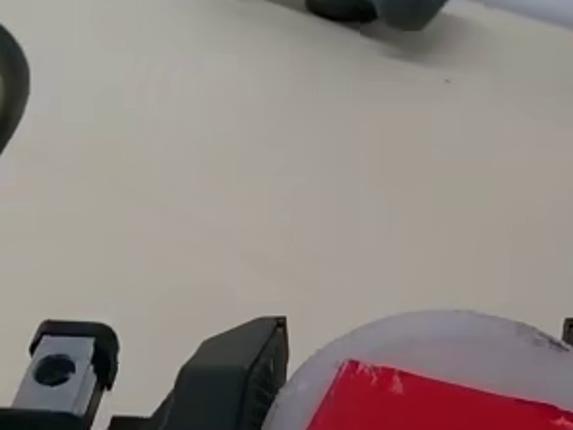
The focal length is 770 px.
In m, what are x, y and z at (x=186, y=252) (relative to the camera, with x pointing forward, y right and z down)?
(0.392, -0.049, 0.020)

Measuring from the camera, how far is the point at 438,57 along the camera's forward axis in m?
0.584

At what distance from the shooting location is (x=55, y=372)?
0.458ft

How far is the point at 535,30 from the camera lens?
24.97 inches

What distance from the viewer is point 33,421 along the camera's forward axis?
112 millimetres

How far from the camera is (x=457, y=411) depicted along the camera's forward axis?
0.227 ft

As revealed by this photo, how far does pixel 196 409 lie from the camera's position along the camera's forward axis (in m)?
0.074

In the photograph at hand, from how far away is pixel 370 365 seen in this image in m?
0.075

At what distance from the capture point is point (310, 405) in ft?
0.237

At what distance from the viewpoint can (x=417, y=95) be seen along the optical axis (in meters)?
0.535

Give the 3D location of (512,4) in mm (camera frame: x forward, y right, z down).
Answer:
(663, 197, -183)
